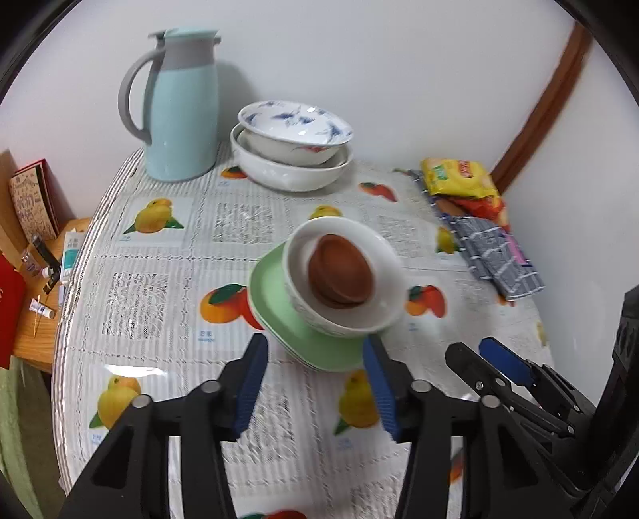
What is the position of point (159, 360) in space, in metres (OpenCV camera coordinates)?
(-0.150, 0.080, 0.193)

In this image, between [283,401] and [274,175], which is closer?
[283,401]

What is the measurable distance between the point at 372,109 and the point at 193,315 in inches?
19.72

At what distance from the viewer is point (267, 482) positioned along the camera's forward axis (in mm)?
161

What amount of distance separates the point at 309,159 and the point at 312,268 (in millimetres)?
184

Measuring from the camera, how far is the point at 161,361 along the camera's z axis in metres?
0.194

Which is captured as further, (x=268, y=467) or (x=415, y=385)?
(x=268, y=467)

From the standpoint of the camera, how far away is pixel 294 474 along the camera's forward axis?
0.564 feet

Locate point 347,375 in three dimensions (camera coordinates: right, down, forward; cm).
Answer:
(3.3, 10.2, 24.3)

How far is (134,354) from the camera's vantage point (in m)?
0.186

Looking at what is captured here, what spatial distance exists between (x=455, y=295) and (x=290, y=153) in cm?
33.2

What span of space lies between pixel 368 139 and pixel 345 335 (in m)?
0.465

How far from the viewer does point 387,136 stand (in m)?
0.478

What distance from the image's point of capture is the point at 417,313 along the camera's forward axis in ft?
1.022

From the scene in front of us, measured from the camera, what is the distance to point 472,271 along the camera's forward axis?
400 mm

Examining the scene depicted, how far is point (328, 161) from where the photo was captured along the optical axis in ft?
1.189

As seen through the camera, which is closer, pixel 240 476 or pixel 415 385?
pixel 415 385

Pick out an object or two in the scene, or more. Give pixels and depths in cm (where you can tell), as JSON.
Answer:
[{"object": "green plate", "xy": [275, 295], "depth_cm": 25.0}, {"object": "larger white bowl", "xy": [287, 171], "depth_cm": 29.9}, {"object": "grey checked cloth", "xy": [495, 255]}, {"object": "blue-patterned bowl", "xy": [296, 127], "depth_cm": 39.3}, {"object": "light blue jug", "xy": [179, 108], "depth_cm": 22.9}, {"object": "brown clay bowl", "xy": [339, 276], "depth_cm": 23.6}]
